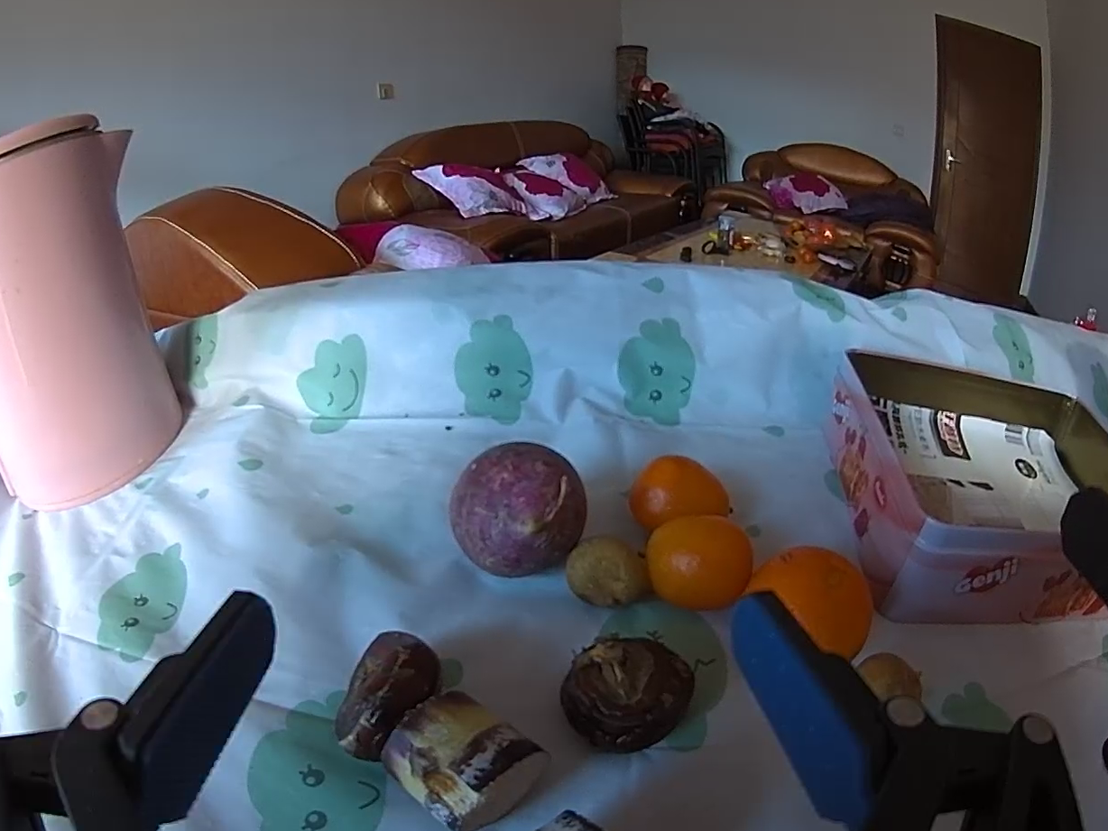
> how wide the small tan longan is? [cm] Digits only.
2.8
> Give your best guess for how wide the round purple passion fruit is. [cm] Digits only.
4.9
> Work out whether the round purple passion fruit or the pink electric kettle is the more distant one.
pink electric kettle
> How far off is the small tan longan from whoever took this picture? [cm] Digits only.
18.4
